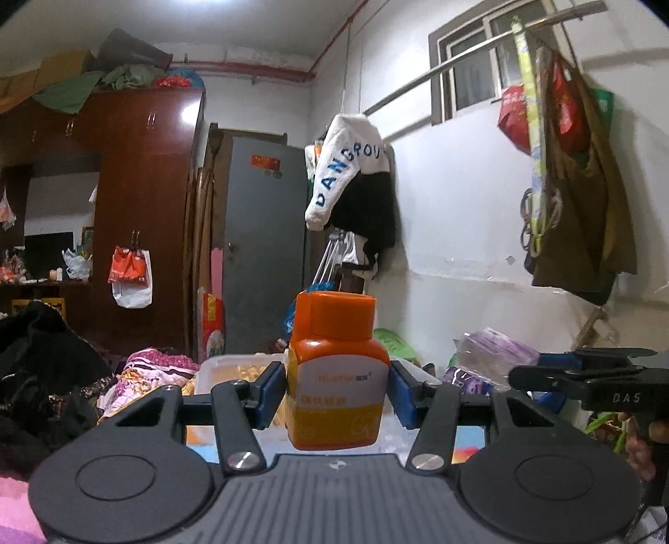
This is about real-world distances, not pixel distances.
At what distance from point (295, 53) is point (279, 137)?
0.99 m

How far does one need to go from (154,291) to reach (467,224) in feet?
7.09

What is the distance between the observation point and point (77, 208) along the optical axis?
6.766 feet

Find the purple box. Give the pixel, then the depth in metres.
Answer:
[497,351], 0.219 metres

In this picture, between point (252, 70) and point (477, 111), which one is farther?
point (252, 70)

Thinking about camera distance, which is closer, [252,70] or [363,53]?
[363,53]

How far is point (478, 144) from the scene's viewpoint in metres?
1.00

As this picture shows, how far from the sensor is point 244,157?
8.221 feet

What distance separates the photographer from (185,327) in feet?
7.51

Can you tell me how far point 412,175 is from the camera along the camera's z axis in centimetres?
138.6

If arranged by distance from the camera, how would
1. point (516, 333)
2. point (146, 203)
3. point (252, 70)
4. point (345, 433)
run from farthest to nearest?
point (252, 70) > point (146, 203) > point (516, 333) > point (345, 433)

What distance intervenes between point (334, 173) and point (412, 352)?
85.2 centimetres

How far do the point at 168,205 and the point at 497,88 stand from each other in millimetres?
2237

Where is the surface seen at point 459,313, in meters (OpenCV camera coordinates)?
(0.479, 0.062, 1.132)

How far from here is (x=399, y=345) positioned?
1398 millimetres

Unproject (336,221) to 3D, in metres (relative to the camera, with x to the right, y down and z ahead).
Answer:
(0.006, -0.343, 1.380)

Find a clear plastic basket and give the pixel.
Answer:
[218, 368]

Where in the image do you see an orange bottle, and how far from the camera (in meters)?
(336, 372), 0.138 meters

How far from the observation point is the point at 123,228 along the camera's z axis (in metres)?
1.94

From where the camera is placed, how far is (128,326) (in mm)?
2050
